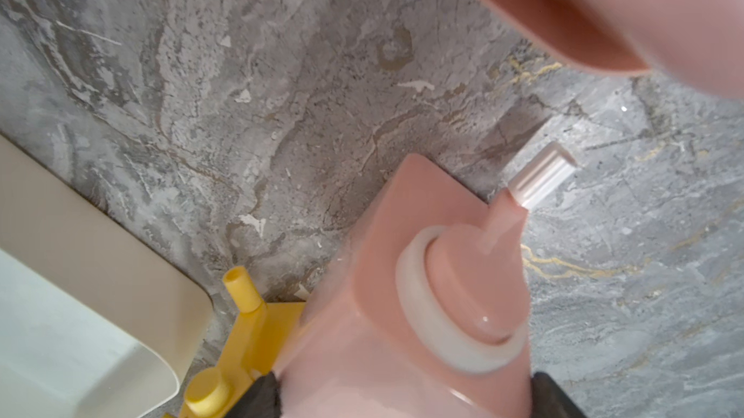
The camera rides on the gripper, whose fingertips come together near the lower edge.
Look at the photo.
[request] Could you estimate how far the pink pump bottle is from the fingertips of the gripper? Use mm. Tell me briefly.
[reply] About 21 mm.
